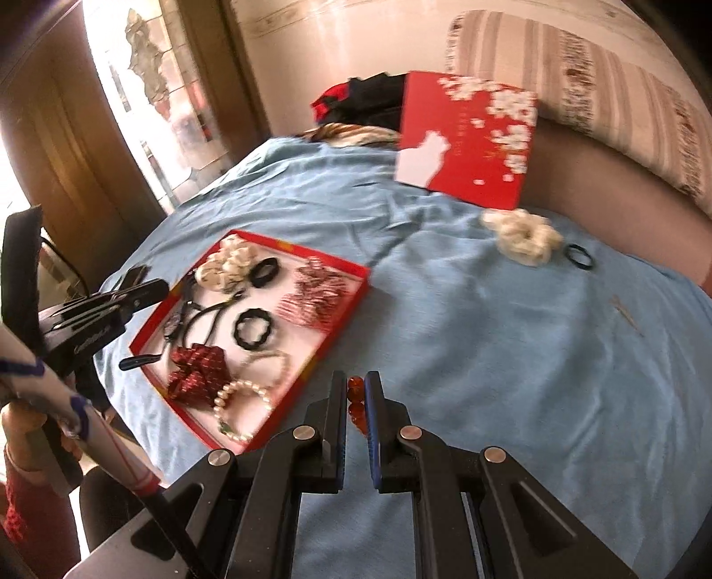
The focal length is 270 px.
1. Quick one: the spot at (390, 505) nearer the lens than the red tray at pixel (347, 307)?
Yep
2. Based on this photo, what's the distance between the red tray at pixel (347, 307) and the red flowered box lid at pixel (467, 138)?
354 mm
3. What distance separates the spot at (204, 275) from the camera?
347 mm
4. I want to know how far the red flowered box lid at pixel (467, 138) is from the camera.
366 mm
